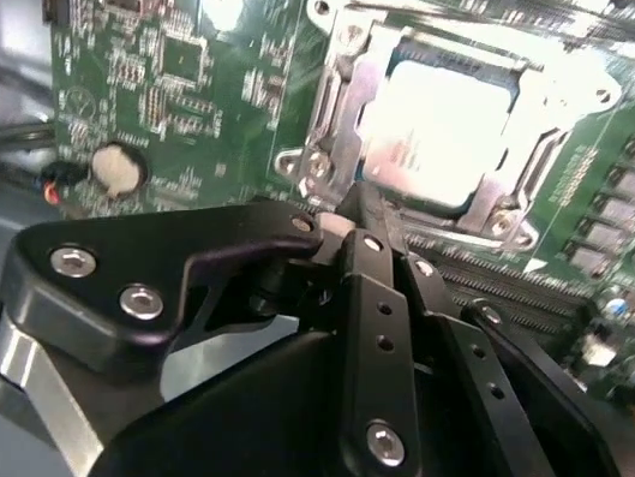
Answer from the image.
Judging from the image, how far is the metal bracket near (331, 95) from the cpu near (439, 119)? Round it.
Roughly 4 centimetres.

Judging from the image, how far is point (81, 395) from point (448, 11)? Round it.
Roughly 14 centimetres.

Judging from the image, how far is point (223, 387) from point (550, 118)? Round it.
Roughly 14 centimetres.

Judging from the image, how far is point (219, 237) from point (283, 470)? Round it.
Roughly 5 centimetres.

